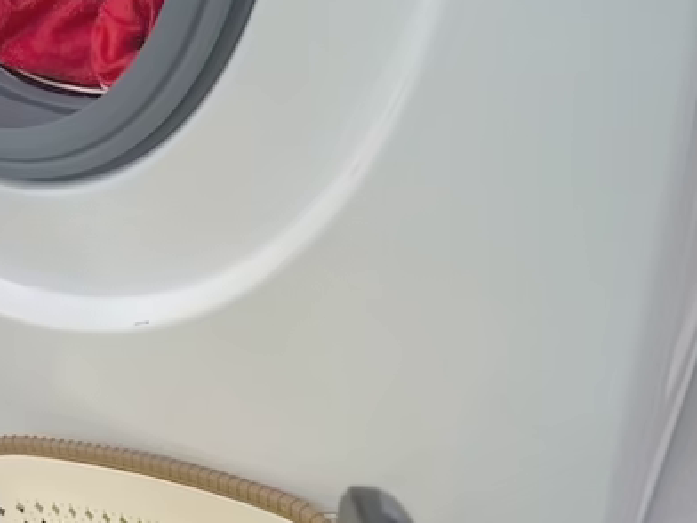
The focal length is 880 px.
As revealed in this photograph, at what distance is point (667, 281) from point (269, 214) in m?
0.147

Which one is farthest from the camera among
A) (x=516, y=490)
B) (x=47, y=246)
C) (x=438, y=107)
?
(x=47, y=246)

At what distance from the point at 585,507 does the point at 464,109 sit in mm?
172

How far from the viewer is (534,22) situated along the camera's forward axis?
0.897 ft

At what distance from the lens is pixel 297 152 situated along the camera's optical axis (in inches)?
13.69

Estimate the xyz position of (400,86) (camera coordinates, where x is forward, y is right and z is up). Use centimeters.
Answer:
(30.3, 1.5, 5.6)

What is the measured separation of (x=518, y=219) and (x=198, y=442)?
8.80 inches

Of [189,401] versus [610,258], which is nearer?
[610,258]

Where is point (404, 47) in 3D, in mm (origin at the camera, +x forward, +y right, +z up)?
(301, 16, 68)

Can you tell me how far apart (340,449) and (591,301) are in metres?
0.145

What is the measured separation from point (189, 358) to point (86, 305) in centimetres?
7.2

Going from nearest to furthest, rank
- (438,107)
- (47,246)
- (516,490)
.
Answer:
1. (438,107)
2. (516,490)
3. (47,246)

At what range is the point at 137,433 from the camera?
47.3 centimetres

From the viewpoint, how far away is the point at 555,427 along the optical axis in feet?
1.155

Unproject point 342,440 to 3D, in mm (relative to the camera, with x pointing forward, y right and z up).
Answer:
(407, -3, -82)

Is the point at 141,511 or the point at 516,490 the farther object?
the point at 141,511

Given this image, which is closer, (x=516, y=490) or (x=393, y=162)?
(x=393, y=162)

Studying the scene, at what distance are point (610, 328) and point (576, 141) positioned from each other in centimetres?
6.9

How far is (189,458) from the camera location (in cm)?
46.7

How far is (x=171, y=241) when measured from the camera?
403 mm

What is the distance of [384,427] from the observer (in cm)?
39.2

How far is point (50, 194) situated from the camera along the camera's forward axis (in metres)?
0.423

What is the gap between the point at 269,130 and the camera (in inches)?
13.81
